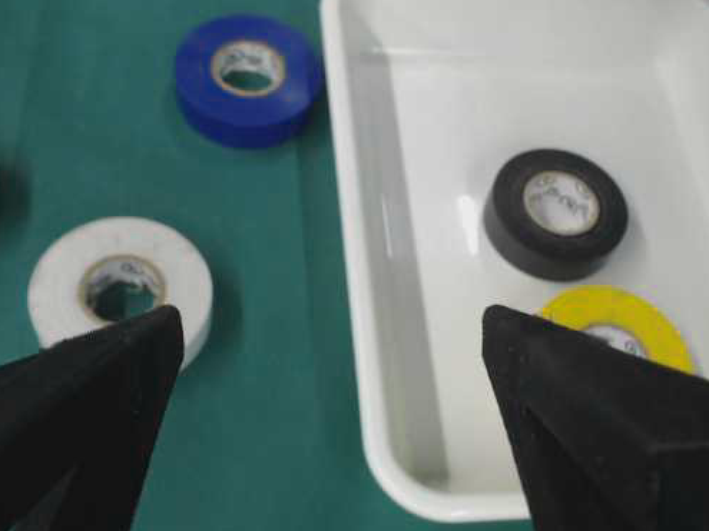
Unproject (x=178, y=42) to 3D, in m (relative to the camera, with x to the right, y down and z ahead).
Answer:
(-0.092, -0.117, 0.490)

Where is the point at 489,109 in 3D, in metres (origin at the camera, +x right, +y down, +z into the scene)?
(0.071, -0.083, 0.495)

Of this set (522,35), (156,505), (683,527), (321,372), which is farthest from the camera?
(522,35)

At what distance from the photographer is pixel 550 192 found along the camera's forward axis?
456 millimetres

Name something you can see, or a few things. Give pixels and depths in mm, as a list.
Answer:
- yellow roll [616, 329]: 410 mm

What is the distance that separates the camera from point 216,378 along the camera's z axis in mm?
392

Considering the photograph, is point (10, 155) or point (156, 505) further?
point (10, 155)

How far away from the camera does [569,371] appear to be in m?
0.11

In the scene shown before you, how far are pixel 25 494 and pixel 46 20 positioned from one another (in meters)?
0.43

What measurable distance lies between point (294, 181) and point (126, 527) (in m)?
0.33

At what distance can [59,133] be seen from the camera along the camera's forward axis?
44.7 cm

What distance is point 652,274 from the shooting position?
0.45 m

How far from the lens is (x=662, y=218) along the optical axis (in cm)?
47.2

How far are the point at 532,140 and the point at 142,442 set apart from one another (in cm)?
38.4

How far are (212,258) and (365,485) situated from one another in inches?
4.94

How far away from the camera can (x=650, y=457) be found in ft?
0.29

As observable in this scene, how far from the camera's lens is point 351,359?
407 mm
